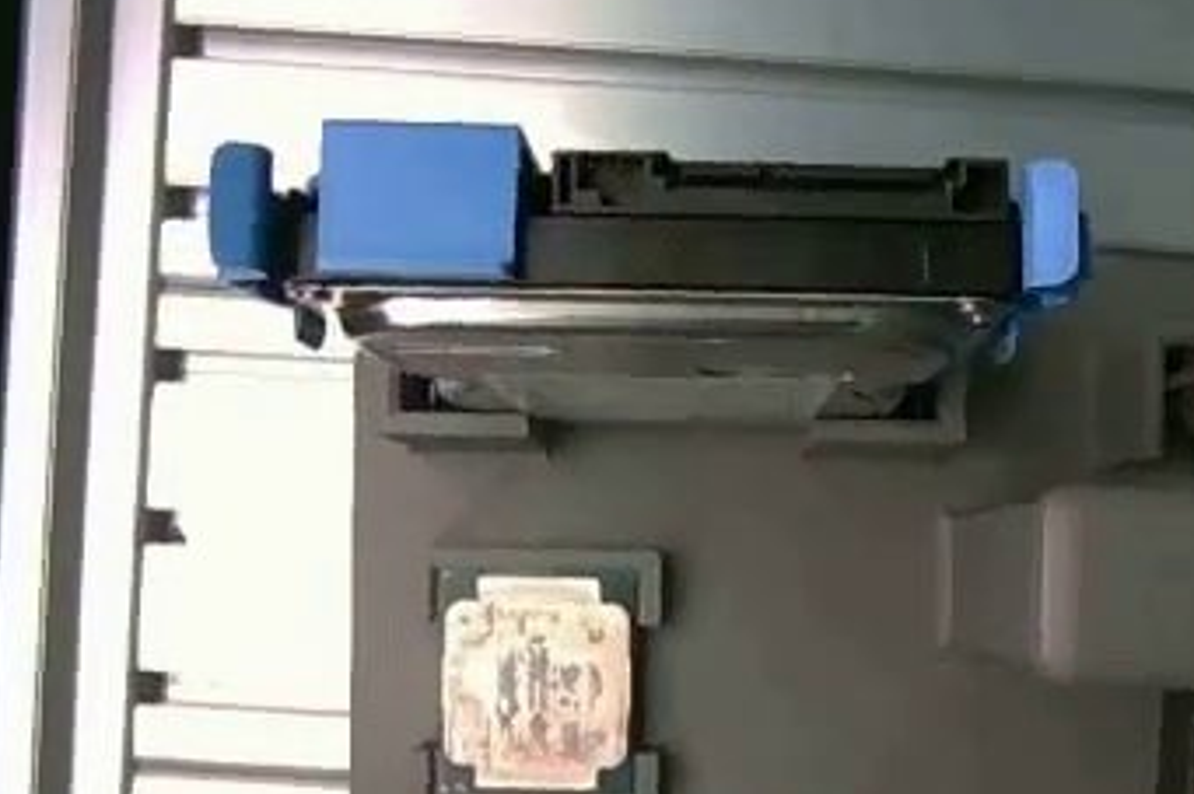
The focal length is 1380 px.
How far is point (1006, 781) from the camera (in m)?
0.333
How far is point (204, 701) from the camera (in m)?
0.340
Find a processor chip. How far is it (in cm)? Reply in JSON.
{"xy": [537, 655], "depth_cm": 31.9}
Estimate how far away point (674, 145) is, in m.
0.338
